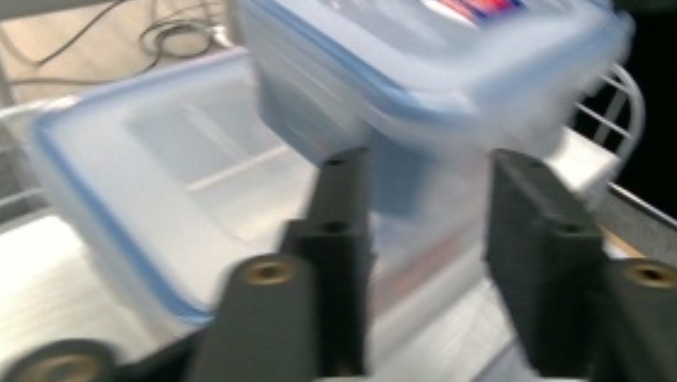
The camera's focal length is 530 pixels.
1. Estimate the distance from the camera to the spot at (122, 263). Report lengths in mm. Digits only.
163
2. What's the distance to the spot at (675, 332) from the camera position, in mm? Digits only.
59
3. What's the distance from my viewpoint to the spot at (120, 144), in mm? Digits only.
197
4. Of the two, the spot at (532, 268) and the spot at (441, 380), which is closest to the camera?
spot at (532, 268)
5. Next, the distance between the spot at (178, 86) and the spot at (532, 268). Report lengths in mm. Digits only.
176
